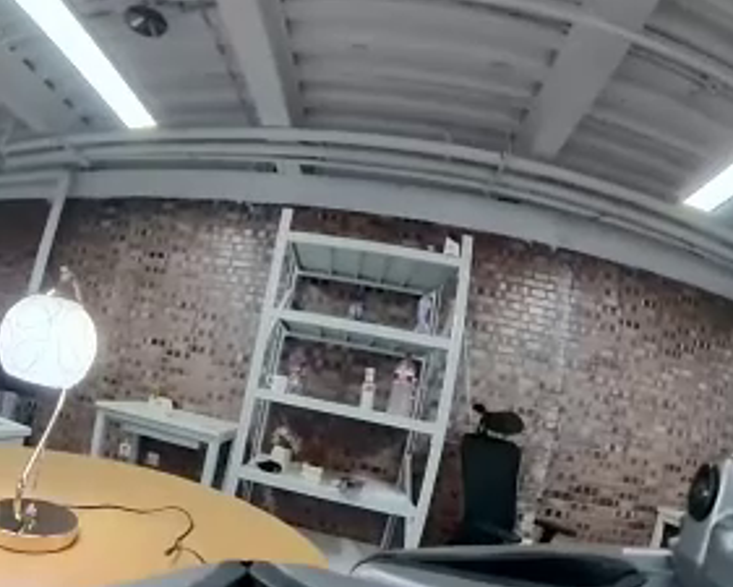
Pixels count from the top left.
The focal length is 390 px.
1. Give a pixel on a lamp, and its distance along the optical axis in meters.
<48, 345>, 0.36 m
